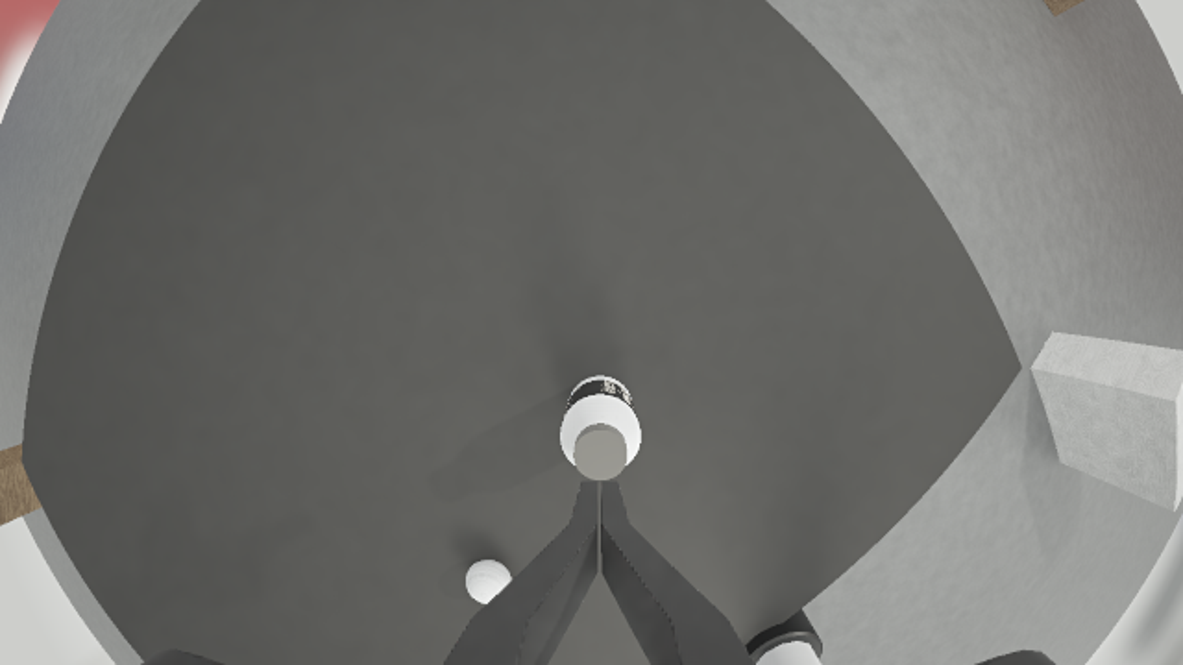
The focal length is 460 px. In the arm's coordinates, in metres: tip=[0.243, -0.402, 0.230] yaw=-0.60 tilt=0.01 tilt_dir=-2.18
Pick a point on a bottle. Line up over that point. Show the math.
Bottle: pixel (599, 429)
Where the gripper would land: (599, 401)
Offset right in the picture ≈ 0.000 m
Offset up in the picture ≈ -0.009 m
Picture right, in the arm's axes = (cos(yaw), sin(yaw)) = (cos(-0.60), sin(-0.60)) = (0.825, -0.565)
Picture up, in the arm's axes = (-sin(yaw), cos(yaw)) = (0.565, 0.825)
Move = offset right × picture right + offset up × picture up = 0.000 × (0.825, -0.565) + (-0.009) × (0.565, 0.825) = (-0.005, -0.007) m
Target = tip + move = (0.243, -0.402) + (-0.005, -0.007) = (0.238, -0.409) m
Distance to move = √((-0.005)² + (-0.007)²) = 0.009 m
Lined up already (within 0.02 m)? 0.009 < 0.02, so yes
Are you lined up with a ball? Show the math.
Ball: pixel (487, 580)
Where the gripper would land: (599, 401)
Offset right in the picture ≈ -0.091 m
Offset up in the picture ≈ -0.166 m
Picture right, in the arm's axes = (cos(yaw), sin(yaw)) = (cos(-0.60), sin(-0.60)) = (0.825, -0.565)
Picture up, in the arm's axes = (-sin(yaw), cos(yaw)) = (0.565, 0.825)
Move = offset right × picture right + offset up × picture up = -0.091 × (0.825, -0.565) + (-0.166) × (0.565, 0.825) = (-0.169, -0.086) m
Target = tip + move = (0.243, -0.402) + (-0.169, -0.086) = (0.074, -0.488) m
Distance to move = √((-0.169)² + (-0.086)²) = 0.190 m
Lined up (within 0.02 m)? 0.190 ≥ 0.02, so no
